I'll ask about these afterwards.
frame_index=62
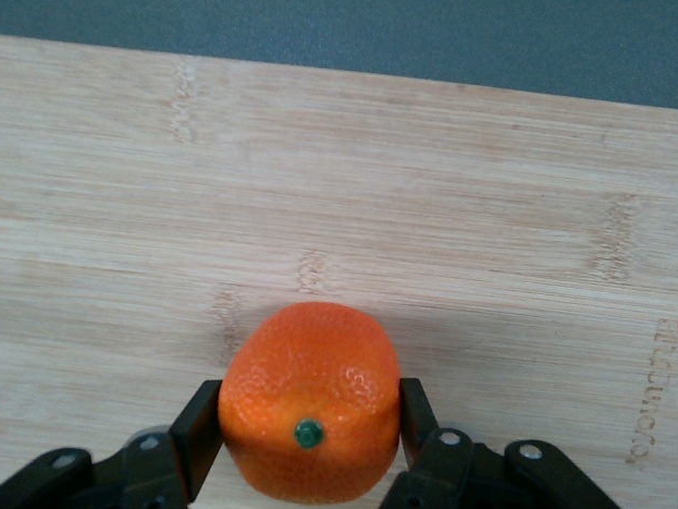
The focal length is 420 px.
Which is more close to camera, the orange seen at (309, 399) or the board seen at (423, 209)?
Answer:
orange
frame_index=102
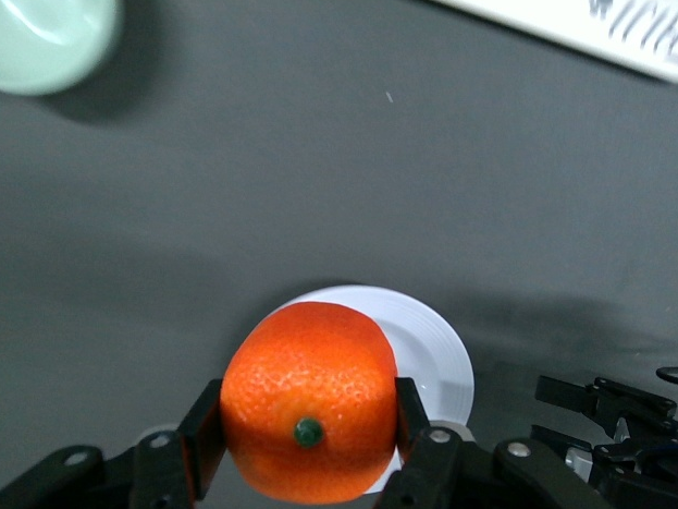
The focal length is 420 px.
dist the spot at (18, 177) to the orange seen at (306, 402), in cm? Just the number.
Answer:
36.4
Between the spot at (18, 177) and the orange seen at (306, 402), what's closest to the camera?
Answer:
orange seen at (306, 402)
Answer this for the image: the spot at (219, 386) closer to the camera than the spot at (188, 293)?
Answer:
yes
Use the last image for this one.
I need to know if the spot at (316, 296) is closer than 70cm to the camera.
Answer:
yes
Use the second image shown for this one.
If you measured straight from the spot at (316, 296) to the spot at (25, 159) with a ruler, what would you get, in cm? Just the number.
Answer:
27.1
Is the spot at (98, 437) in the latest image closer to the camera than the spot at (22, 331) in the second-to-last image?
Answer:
no
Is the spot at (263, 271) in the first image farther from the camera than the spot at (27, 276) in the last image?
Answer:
no
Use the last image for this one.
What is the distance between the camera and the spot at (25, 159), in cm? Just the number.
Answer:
35.2
